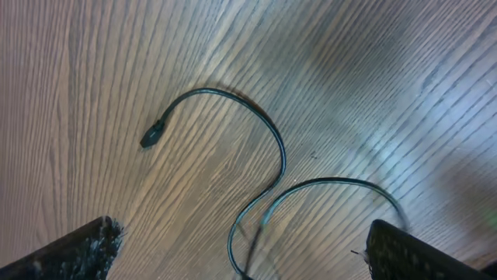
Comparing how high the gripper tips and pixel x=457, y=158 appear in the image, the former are lower.
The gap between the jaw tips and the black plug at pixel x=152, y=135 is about 8.1 inches.
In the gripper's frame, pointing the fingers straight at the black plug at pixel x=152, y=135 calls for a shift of 4.0 inches to the left and 1.5 inches down.
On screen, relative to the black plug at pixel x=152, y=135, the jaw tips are lower.
